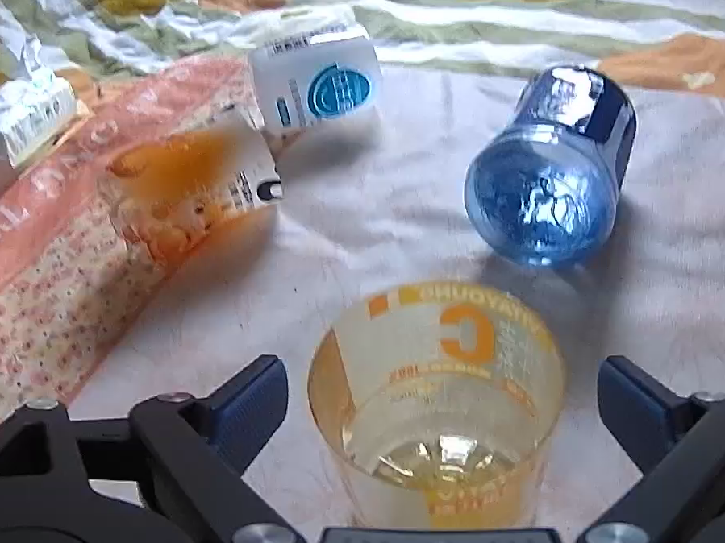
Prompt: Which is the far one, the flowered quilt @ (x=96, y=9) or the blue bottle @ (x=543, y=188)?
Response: flowered quilt

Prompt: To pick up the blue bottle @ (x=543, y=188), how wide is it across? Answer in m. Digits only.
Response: 0.056

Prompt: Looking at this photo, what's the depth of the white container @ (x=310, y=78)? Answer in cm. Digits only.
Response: 34.2

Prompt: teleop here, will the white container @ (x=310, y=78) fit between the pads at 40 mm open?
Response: Nope

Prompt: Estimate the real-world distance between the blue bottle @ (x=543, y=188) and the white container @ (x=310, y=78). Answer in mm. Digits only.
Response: 171

